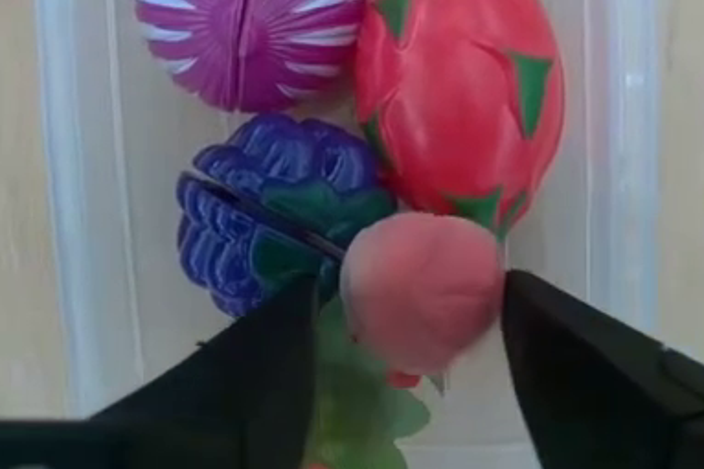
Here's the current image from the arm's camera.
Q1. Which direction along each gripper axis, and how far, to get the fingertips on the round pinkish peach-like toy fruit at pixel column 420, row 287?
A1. right 0.0 inches, then up 0.3 inches, then back 0.5 inches

